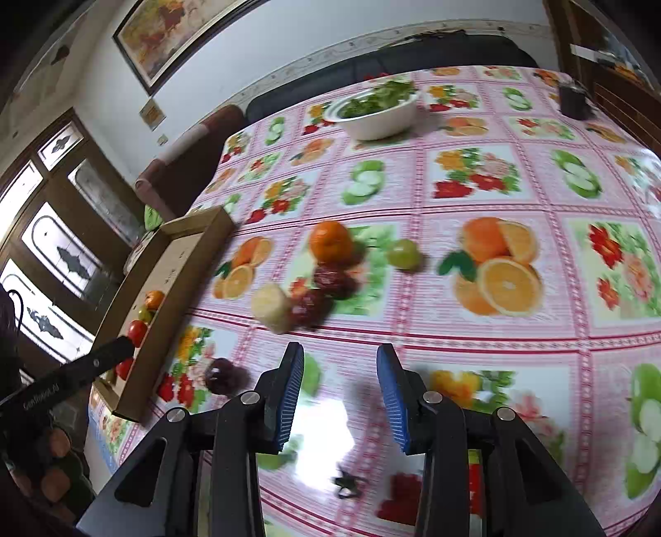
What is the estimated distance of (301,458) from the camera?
0.413 ft

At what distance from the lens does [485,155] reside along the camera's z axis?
0.221m

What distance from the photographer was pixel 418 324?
0.154 meters

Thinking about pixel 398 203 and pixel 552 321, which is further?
pixel 398 203

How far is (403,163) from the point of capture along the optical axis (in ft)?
0.871

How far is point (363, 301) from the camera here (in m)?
0.181

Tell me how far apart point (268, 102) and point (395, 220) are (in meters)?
1.649

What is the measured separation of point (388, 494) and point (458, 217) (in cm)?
20.4

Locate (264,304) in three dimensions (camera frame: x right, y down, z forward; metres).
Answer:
(-0.053, 0.015, 0.182)

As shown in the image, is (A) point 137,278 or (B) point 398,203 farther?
(A) point 137,278

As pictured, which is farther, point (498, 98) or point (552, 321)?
point (498, 98)

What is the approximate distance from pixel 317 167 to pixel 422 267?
0.796 ft

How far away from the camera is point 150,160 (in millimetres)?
2072

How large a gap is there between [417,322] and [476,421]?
0.091m

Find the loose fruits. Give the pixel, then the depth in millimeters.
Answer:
(326, 272), 187 millimeters

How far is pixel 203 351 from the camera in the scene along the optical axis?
21.4 cm

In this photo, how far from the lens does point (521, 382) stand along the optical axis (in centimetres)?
10.5

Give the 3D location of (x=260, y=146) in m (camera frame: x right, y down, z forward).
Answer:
(-0.169, -0.305, 0.488)
